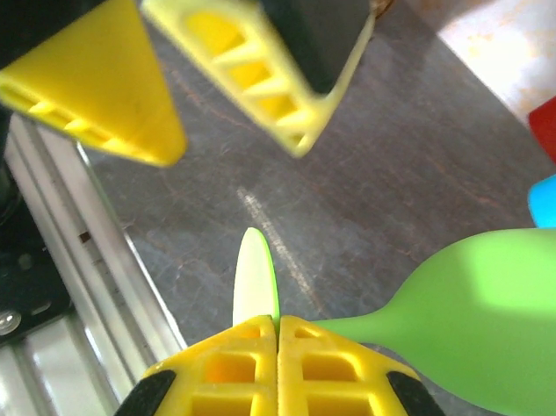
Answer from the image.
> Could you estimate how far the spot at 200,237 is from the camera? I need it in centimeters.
28.8 centimeters
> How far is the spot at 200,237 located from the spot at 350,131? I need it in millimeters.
243 millimeters
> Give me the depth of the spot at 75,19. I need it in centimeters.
10.5 centimeters
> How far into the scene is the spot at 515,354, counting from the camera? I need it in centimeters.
11.5 centimeters
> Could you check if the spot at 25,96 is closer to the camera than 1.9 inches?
no
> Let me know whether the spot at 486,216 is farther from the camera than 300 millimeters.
yes
